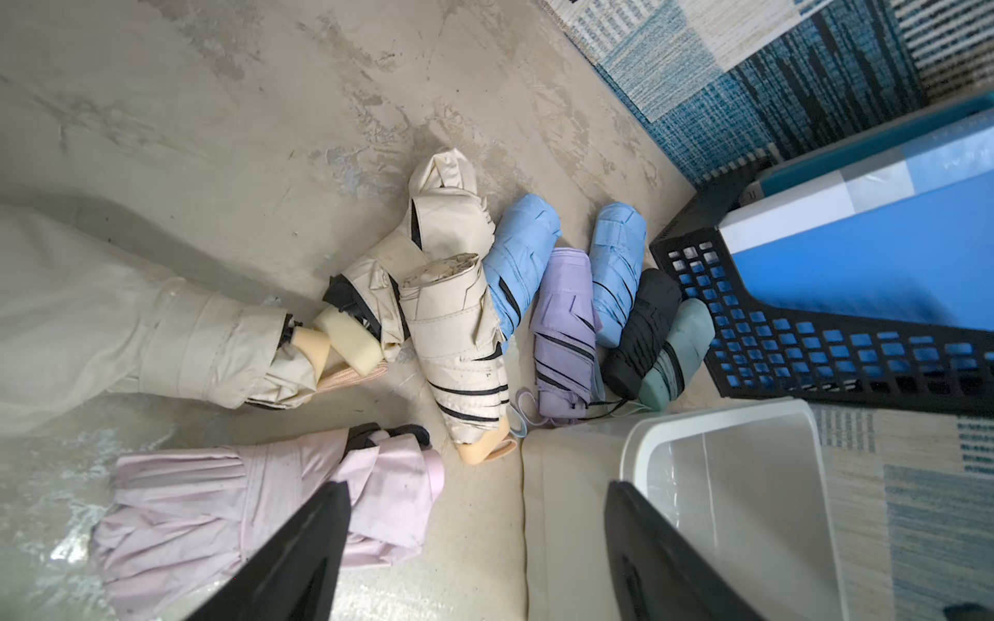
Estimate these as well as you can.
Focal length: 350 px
Input: Looking at this frame, should the TCP go left to align with the loose pink umbrella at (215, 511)? Write 1 for yes and 0 for no.
Output: 1
